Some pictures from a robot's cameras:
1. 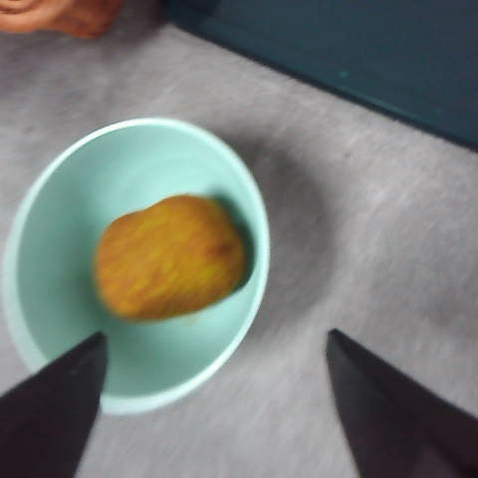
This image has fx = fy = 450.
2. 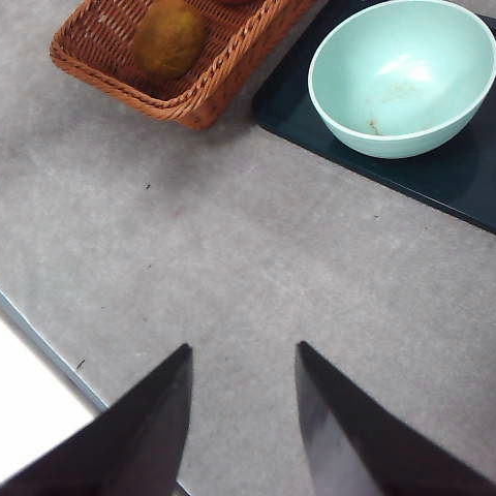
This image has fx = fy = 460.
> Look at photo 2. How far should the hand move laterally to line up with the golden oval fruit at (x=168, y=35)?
Probably 6 cm left.
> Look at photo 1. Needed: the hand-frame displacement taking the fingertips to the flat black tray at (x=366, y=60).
You'd move 8 cm right, 7 cm up and 14 cm forward.
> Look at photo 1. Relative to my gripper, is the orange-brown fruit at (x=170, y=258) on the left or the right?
I'd say left.
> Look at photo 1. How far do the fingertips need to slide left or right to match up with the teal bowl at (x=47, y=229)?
Looks like 8 cm left.
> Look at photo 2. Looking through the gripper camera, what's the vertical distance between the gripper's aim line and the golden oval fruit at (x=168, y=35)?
Move 10 cm up.
